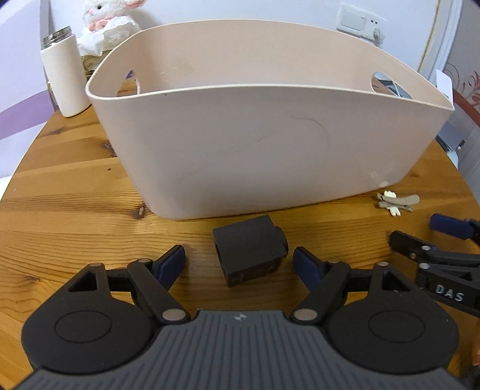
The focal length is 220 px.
Prompt: Sorting detections by x descending, would the hair clips come before or after an object sitting exactly at the image centre?
Response: before

Prompt: To bring the black block at <248, 252> into the middle of the view after focusing on the hair clips, should I tell the operator to pan left or right?
Response: left

